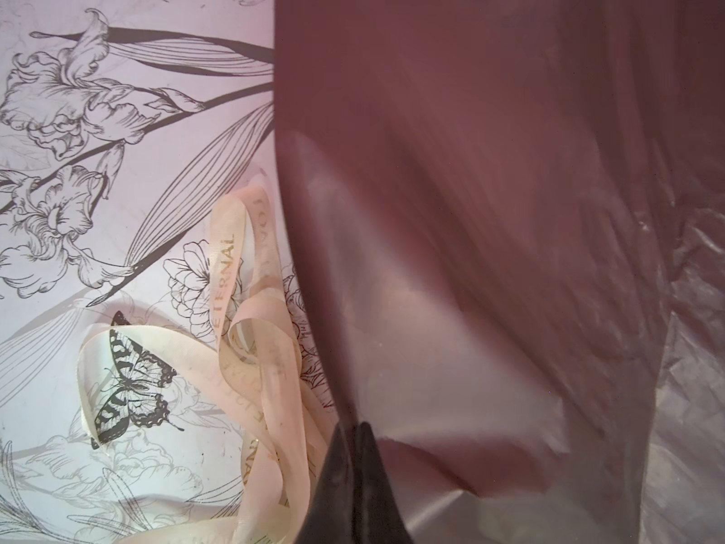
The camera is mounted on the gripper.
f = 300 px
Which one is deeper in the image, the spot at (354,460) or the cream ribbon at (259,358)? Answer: The cream ribbon at (259,358) lies farther out.
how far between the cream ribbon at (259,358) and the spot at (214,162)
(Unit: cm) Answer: Just about 12.9 cm.
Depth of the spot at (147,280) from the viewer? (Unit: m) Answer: I'd estimate 0.210 m.
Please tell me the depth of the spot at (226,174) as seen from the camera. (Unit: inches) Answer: Depth: 8.2 in.
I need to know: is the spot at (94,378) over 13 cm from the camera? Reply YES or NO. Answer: YES.
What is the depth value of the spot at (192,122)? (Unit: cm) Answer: About 20.8 cm from the camera.
